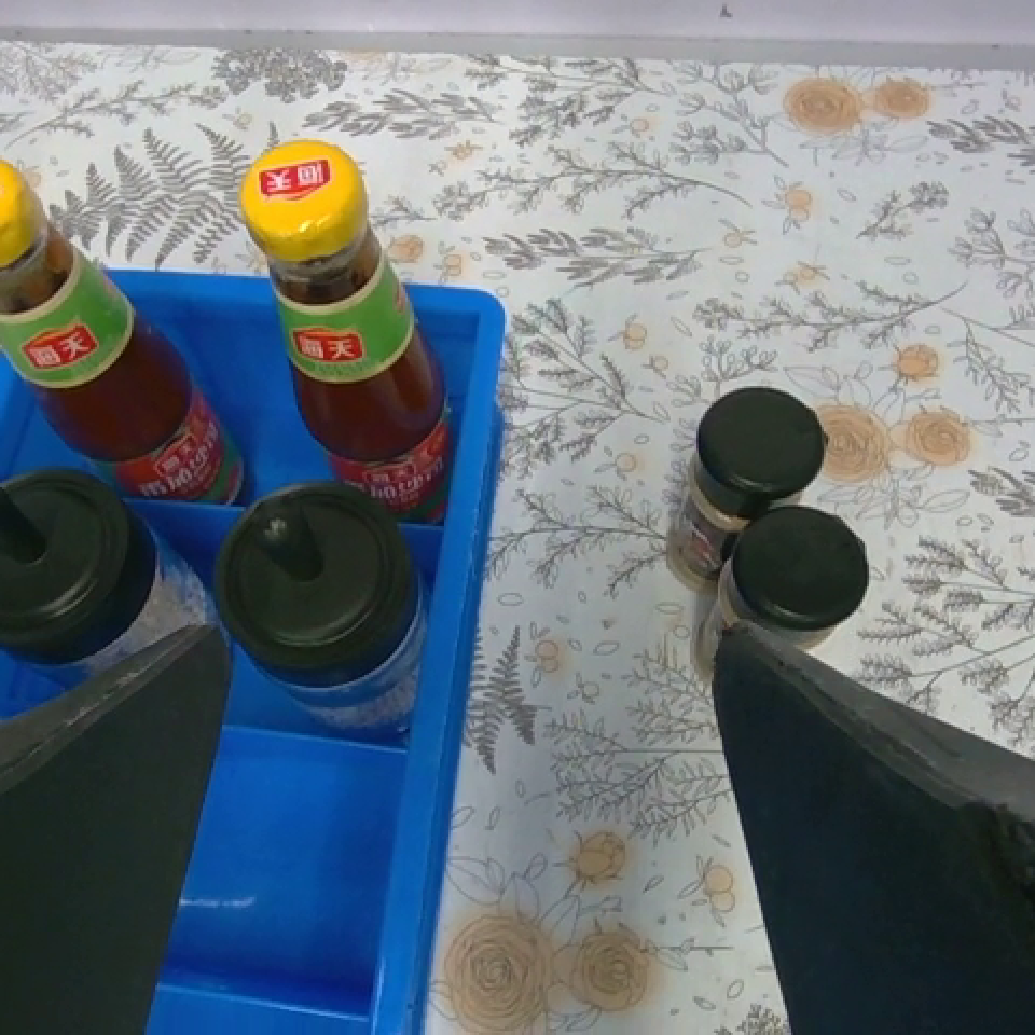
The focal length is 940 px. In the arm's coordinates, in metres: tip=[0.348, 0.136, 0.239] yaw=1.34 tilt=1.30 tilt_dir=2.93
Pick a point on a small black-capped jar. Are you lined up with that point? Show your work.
Small black-capped jar: pixel (794, 572)
Spot straight below the gripper: (529, 820)
Offset right in the image ≈ 0.087 m
Offset up in the image ≈ 0.058 m
Image right, in the arm's axes = (cos(yaw), sin(yaw)) = (cos(1.34), sin(1.34)) = (0.229, 0.973)
Image up, in the arm's axes = (-sin(yaw), cos(yaw)) = (-0.973, 0.229)
Move = offset right × image right + offset up × image up = 0.087 × (0.229, 0.973) + 0.058 × (-0.973, 0.229) = (-0.037, 0.098) m
Target = tip + move = (0.348, 0.136) + (-0.037, 0.098) = (0.311, 0.234) m
Length of the move = √((-0.037)² + 0.098²) = 0.105 m
Lined up (within 0.02 m)? 0.105 ≥ 0.02, so no
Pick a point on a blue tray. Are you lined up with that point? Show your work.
Blue tray: pixel (311, 889)
Spot straight below the gripper: (529, 820)
Offset right in the image ≈ -0.084 m
Offset up in the image ≈ -0.025 m
Image right, in the arm's axes = (cos(yaw), sin(yaw)) = (cos(1.34), sin(1.34)) = (0.229, 0.973)
Image up, in the arm's axes = (-sin(yaw), cos(yaw)) = (-0.973, 0.229)
Move = offset right × image right + offset up × image up = -0.084 × (0.229, 0.973) + (-0.025) × (-0.973, 0.229) = (0.005, -0.087) m
Target = tip + move = (0.348, 0.136) + (0.005, -0.087) = (0.353, 0.049) m
Length of the move = √(0.005² + (-0.087)²) = 0.087 m
Lined up (within 0.02 m)? 0.087 ≥ 0.02, so no
